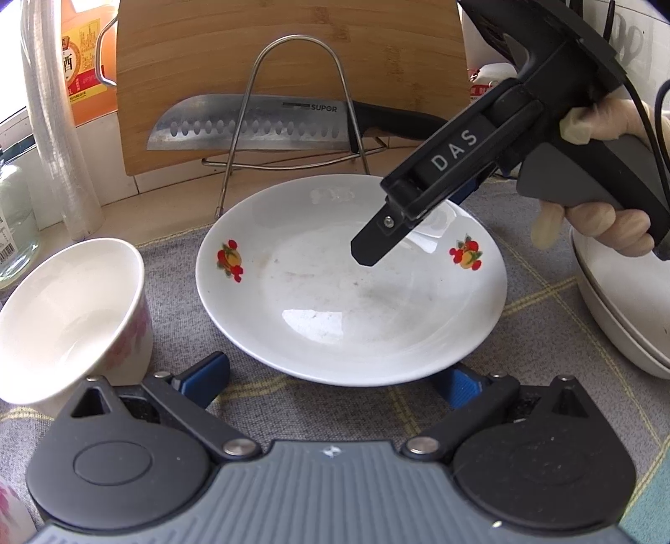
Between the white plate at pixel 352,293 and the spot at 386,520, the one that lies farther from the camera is the white plate at pixel 352,293.
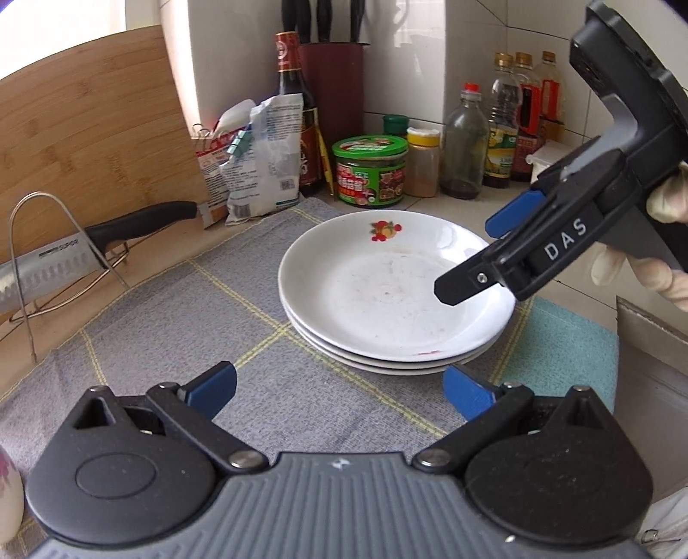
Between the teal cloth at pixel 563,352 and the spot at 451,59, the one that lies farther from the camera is the spot at 451,59.
